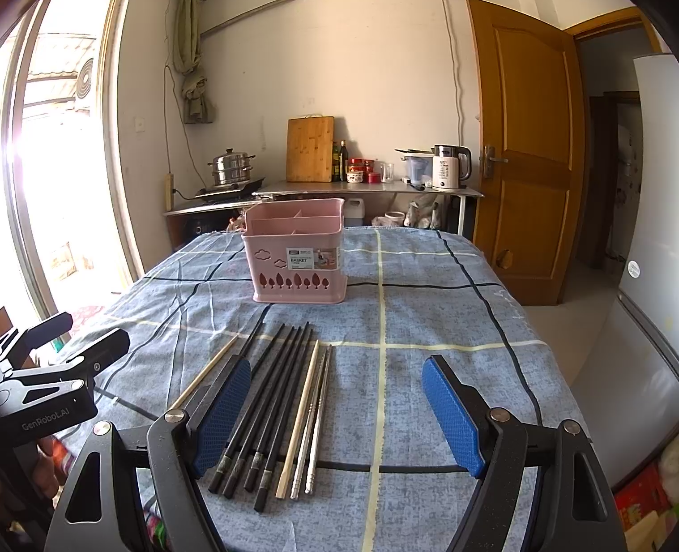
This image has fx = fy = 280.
Tell me which of point [435, 511] and point [213, 242] is more distant from the lens.
Answer: point [213, 242]
Tell me which of point [263, 468] and point [226, 99] is more distant from the lens.
Answer: point [226, 99]
Tell me which of point [266, 212] and point [506, 393] is more distant from the lens.
Answer: point [266, 212]
Guess how far point [265, 133] is from the lens. Round it.
Answer: 166 centimetres
what is distance between point [263, 468] and point [213, 242]
Round it.
Answer: 65 centimetres
